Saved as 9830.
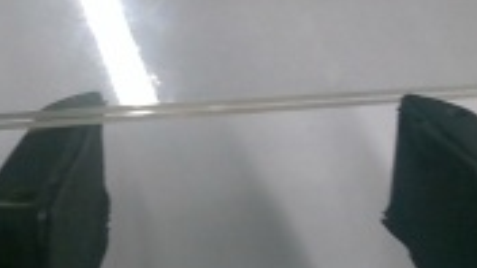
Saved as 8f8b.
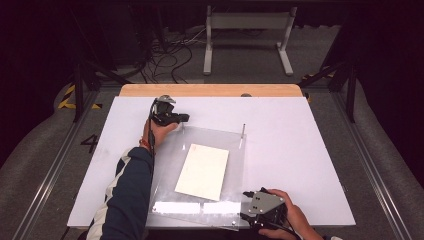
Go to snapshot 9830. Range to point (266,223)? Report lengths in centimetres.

Point (266,223) is at a depth of 13 centimeters.

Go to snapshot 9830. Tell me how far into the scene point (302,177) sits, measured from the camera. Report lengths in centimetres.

Judging by eye, point (302,177) is 13 centimeters from the camera.

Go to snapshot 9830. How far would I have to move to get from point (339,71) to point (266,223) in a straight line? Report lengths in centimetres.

Point (339,71) and point (266,223) are 4 centimeters apart.

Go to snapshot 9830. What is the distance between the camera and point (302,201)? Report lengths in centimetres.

Point (302,201) lies at roughly 13 centimeters from the camera.

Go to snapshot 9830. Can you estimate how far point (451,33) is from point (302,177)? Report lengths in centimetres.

Point (302,177) and point (451,33) are 6 centimeters apart.

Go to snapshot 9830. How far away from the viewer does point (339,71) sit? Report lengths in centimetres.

Judging by eye, point (339,71) is 14 centimeters from the camera.

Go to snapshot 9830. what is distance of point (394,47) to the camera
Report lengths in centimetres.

The depth of point (394,47) is 15 centimeters.

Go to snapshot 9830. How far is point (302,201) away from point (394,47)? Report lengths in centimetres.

Point (302,201) and point (394,47) sit about 5 centimeters from each other.

